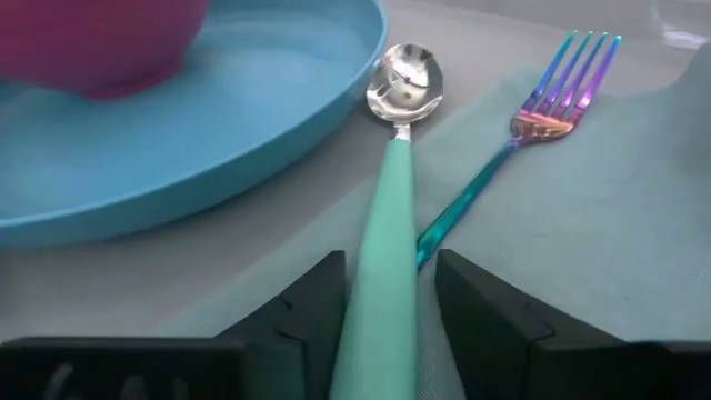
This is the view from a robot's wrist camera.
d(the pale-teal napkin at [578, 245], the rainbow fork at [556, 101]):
6.4 centimetres
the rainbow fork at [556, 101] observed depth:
14.2 centimetres
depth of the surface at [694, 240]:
10.4 centimetres
